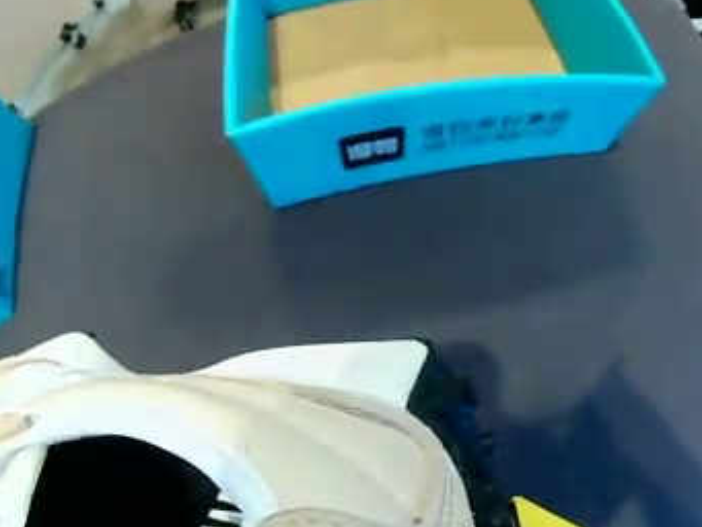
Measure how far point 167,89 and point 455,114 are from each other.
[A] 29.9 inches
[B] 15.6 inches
B
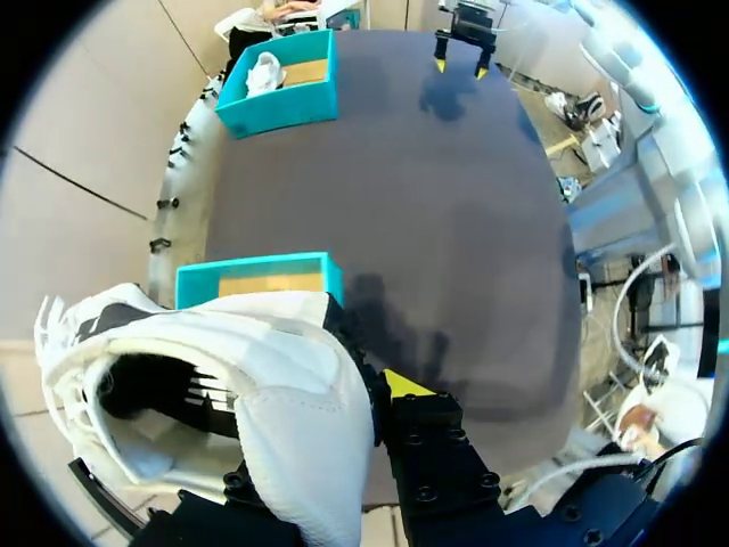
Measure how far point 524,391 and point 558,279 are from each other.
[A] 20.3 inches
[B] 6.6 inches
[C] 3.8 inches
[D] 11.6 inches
D
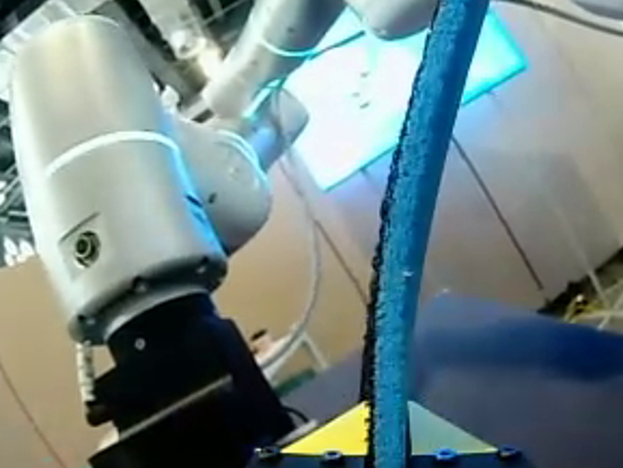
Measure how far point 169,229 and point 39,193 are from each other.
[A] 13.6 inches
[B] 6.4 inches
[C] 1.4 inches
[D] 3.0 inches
D
